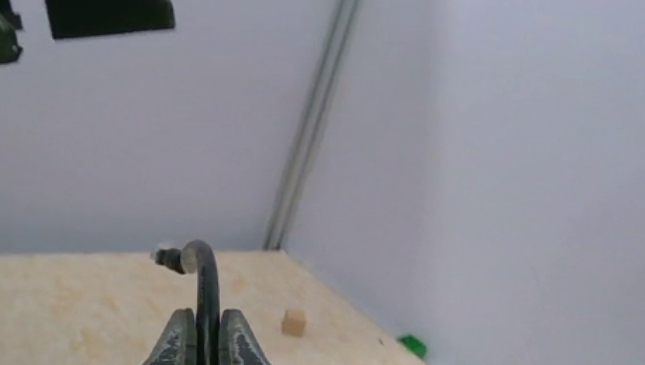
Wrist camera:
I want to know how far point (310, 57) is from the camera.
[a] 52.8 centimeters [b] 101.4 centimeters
b
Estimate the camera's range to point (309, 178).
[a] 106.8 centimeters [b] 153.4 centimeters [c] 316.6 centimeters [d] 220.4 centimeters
a
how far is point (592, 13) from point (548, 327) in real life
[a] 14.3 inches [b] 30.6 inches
a
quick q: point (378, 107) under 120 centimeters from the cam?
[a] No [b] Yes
b
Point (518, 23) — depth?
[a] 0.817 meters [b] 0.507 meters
a
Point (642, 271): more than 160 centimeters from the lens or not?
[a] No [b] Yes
a
